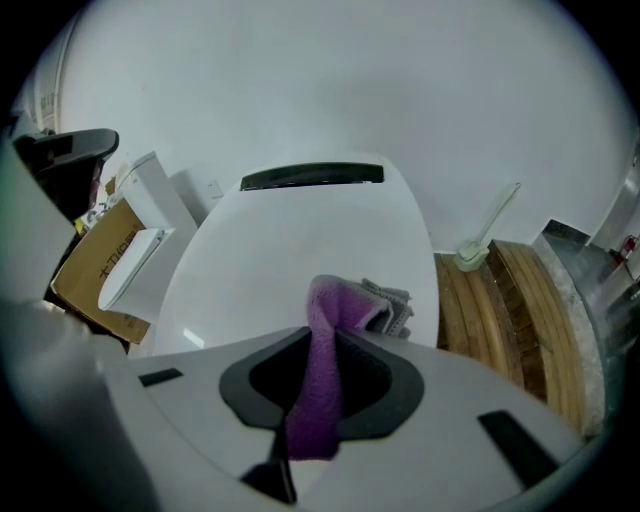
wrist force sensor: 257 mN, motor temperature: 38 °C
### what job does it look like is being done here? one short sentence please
it looks like a toilet is being wiped down with a cloth.

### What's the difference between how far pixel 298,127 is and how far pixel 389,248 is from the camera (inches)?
7.9 inches

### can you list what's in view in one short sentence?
there's a purple and grey cloth, two white toilets, a cardboard box, a toilet brush and some wooden steps.

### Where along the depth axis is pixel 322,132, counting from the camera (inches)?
14.4 inches

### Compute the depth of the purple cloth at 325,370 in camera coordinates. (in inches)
3.3 inches

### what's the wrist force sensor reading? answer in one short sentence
the wrist force sensor reads 257 mN.

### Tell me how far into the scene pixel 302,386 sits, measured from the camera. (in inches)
3.2 inches

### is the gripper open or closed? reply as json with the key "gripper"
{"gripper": "closed"}

